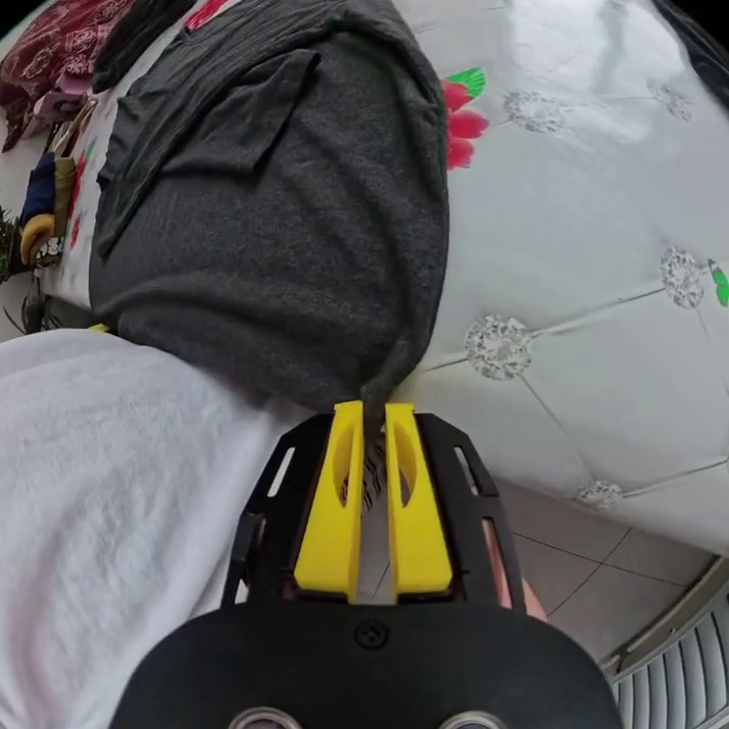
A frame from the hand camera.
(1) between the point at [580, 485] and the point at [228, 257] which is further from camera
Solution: the point at [228, 257]
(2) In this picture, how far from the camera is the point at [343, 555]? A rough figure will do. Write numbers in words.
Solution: six centimetres
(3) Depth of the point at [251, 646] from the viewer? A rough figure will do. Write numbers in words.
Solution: three centimetres
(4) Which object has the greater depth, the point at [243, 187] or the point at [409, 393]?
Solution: the point at [243, 187]
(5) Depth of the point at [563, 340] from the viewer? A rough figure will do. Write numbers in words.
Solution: fifteen centimetres
